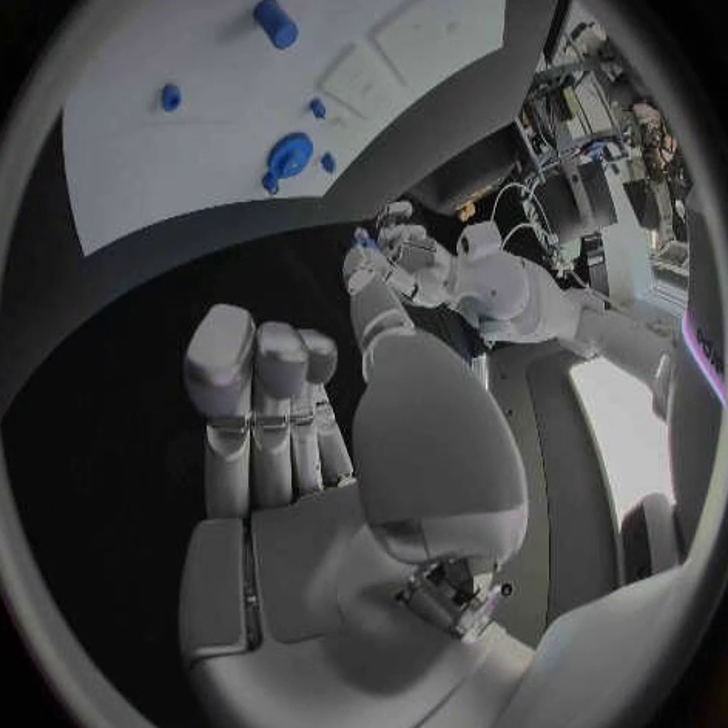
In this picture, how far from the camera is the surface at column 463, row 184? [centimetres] 106.2 centimetres
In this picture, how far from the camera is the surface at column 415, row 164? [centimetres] 44.9 centimetres
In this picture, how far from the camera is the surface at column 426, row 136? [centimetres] 33.1 centimetres
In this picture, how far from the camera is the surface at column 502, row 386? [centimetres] 210.3 centimetres
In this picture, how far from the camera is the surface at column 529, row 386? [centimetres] 184.3 centimetres
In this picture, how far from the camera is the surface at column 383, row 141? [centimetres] 28.9 centimetres
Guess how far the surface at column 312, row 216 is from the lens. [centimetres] 42.3 centimetres
